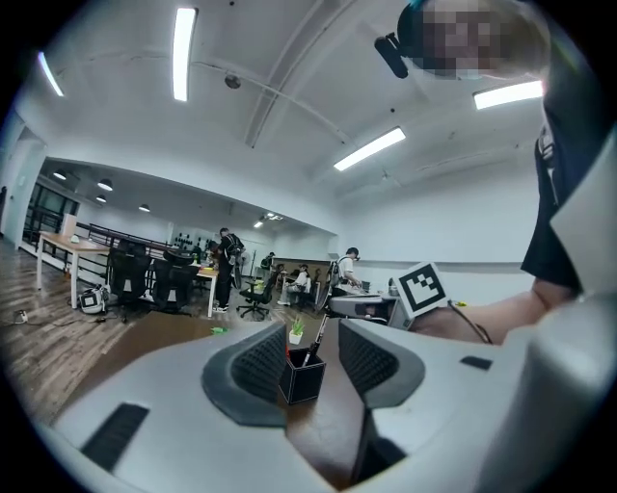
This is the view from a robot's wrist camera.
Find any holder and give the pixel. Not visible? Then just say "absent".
column 302, row 377

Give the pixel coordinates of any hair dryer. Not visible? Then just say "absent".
absent

